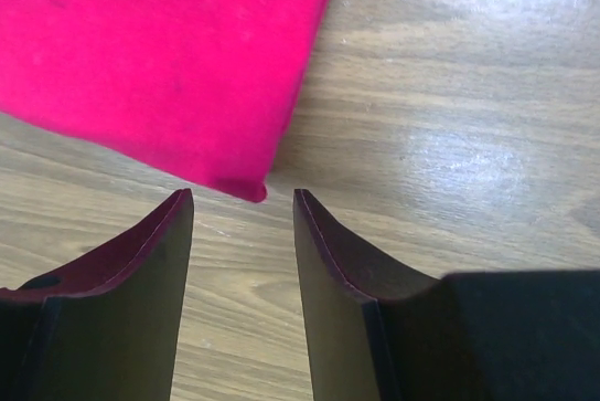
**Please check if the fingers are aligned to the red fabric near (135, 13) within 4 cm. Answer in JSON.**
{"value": false}

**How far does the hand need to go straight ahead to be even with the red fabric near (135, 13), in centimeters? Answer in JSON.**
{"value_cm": 6.6}

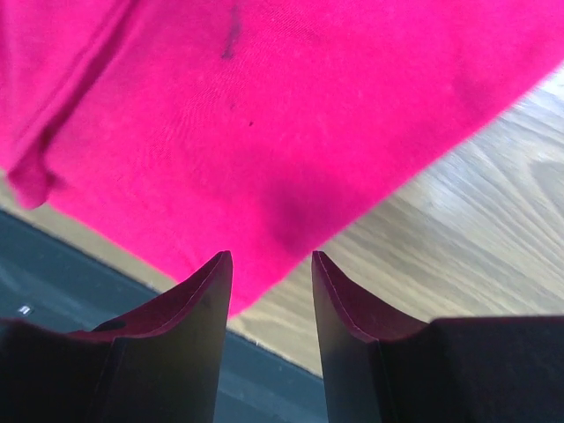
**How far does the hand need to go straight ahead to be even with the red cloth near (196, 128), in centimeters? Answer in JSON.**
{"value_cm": 4.8}

